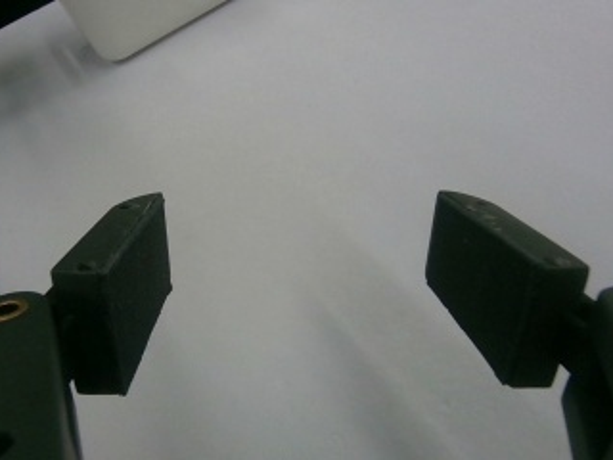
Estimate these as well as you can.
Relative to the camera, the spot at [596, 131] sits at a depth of 0.211 meters.
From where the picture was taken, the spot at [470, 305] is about 0.093 meters away.
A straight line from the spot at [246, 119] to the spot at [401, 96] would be 0.097 meters long.
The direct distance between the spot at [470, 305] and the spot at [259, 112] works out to 0.210 meters.
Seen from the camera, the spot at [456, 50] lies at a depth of 0.268 meters.
